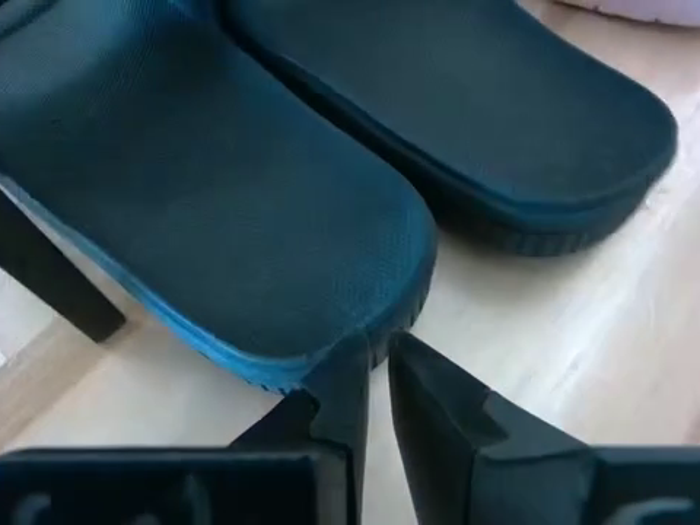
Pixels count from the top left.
Pixel (499, 474) or pixel (394, 292): which one is nearer the camera? Return JSON.

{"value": "pixel (499, 474)"}

What is the distance between the camera and pixel (509, 365) (m)? Return JSON.

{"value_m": 0.153}

Please report the distance between the lens and pixel (64, 371). I need it in m. Return JSON.

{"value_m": 0.146}

Say how far pixel (127, 477) is from pixel (499, 474). I need it in m. Return JSON.

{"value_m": 0.038}

How far does the camera sit from pixel (648, 129) (m)? Return JSON.

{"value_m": 0.157}

Between pixel (394, 292) and pixel (295, 406), what's the distance (m)? Return JSON.

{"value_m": 0.061}

